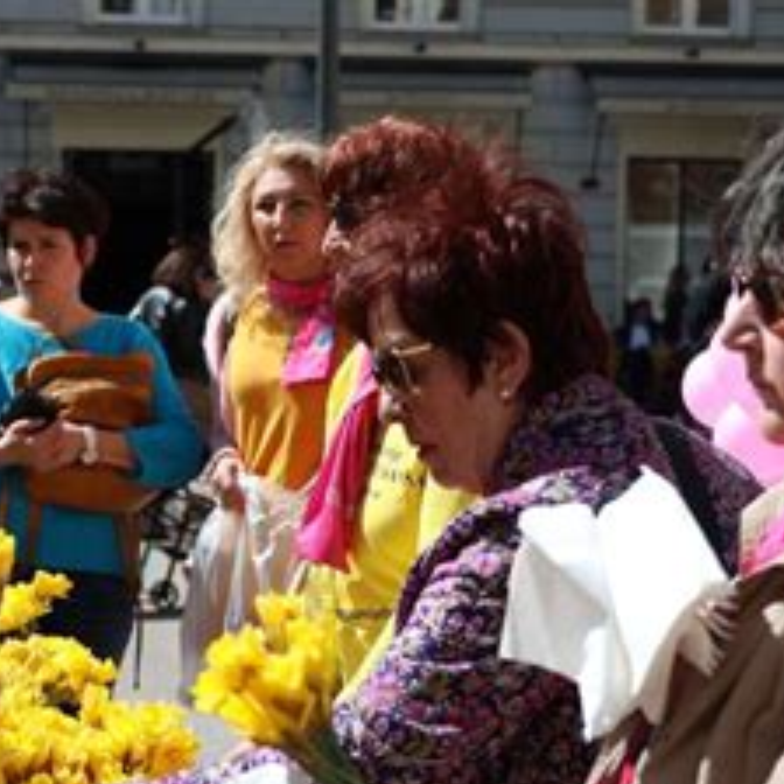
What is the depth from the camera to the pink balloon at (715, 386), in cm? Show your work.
Edge pixels: (718, 344), (743, 413)
Real size across the line of sight ≈ 13.2 cm
Size in the image = √((743 − 718)² + (413 − 344)²) = 73 px
Focal length ≈ 2540 px
Depth = focal length × real size ÷ size in the image = 2540 × 13.2 ÷ 73 = 459.3 cm
